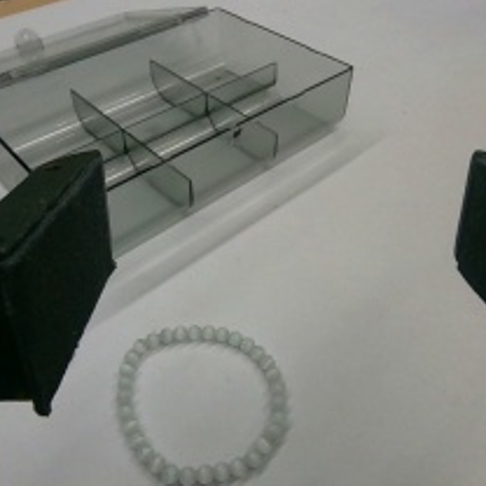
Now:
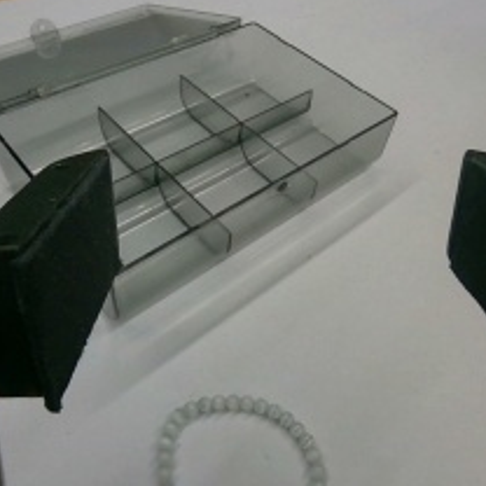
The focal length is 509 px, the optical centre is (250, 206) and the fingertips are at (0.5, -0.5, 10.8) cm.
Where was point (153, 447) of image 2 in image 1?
[115, 375]
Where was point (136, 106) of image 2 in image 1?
[113, 95]
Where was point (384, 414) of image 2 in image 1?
[347, 336]
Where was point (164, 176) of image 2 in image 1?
[134, 144]
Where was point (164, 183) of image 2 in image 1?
[134, 151]
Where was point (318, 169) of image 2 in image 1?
[277, 123]
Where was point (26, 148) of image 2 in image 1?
[9, 133]
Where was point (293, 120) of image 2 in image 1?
[261, 93]
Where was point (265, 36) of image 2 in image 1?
[229, 18]
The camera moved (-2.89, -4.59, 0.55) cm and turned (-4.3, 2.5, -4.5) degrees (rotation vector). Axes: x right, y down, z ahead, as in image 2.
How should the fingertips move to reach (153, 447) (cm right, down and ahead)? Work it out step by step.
Match in image 1: (115, 375)
Lens distortion: small
Without the rotation = (115, 375) rotated by (4.3, -2.5, 4.5) degrees = (83, 324)
Parallax in y = 324 - 447 = -123 px
Pixels from centre = 324 - 206 = 118 px
Depth = (focal length × move down - pixels from centre × move ahead) / parallax = (509 × (-4.59) - 118 × 0.55) / (-123) = (-2336.31 - 64.9) / (-123) = -2401.21 / (-123) = 19.5 cm
Right of the camera = (x - centre x) × depth / focal length = (153 - 250) × 19.5 / 509 = -3.7 cm
Down from the camera = (y - centre y) × depth / focal length = (447 - 206) × 19.5 / 509 = 9.2 cm
Offset = (right, down, depth) - fingertips = (-3.7, 9.2, 19.5) - (0.5, -0.5, 10.8) = (-4.2, 9.7, 8.7) cm
If I closed now, would that point be between the fingertips? no
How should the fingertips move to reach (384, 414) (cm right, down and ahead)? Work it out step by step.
Match in image 1: (347, 336)
Lens distortion: small
Without the rotation = (347, 336) rotated by (4.3, -2.5, 4.5) degrees = (314, 301)
Parallax in y = 301 - 414 = -113 px
Pixels from centre = 301 - 206 = 95 px
Depth = (focal length × move down - pixels from centre × move ahead) / parallax = (509 × (-4.59) - 95 × 0.55) / (-113) = (-2336.31 - 52.25) / (-113) = -2388.56 / (-113) = 21.1 cm
Right of the camera = (x - centre x) × depth / focal length = (384 - 250) × 21.1 / 509 = 5.6 cm
Down from the camera = (y - centre y) × depth / focal length = (414 - 206) × 21.1 / 509 = 8.6 cm
Offset = (right, down, depth) - fingertips = (5.6, 8.6, 21.1) - (0.5, -0.5, 10.8) = (5.1, 9.1, 10.3) cm
If I closed now, would that point be between the fingertips? no
